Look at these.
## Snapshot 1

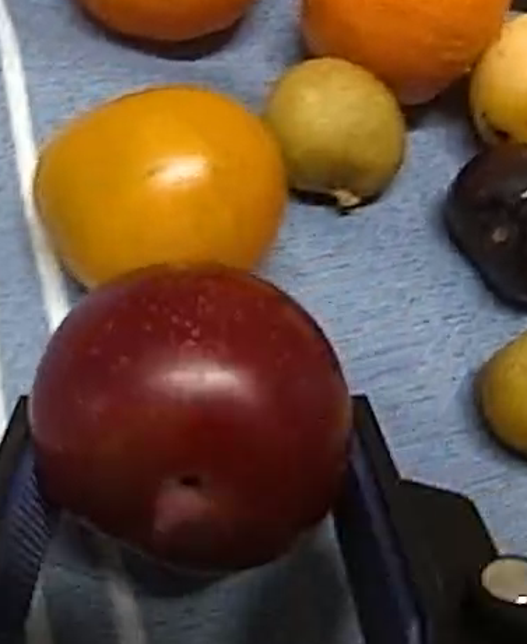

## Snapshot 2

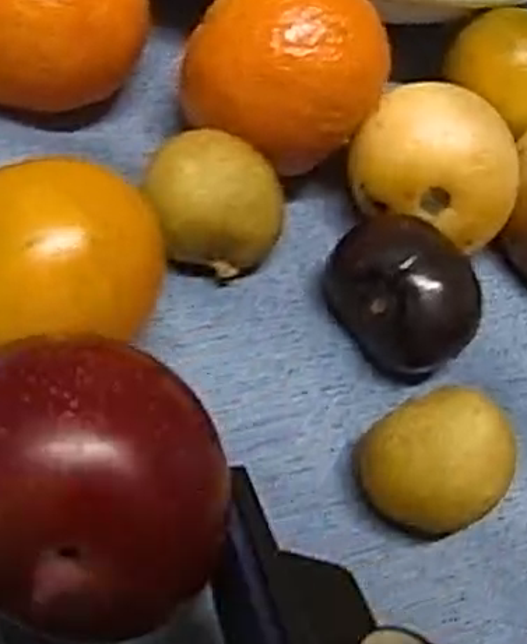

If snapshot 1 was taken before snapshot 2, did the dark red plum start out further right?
yes

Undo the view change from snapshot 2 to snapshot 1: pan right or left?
right

